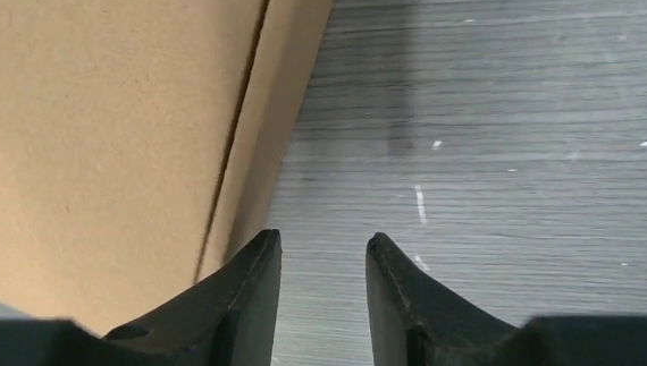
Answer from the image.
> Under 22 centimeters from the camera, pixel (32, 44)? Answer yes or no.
Yes.
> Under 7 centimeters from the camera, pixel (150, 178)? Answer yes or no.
No.
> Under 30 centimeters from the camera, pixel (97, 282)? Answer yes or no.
Yes.
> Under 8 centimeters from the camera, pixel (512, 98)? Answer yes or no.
No.
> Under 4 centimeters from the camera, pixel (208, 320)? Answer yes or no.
No.
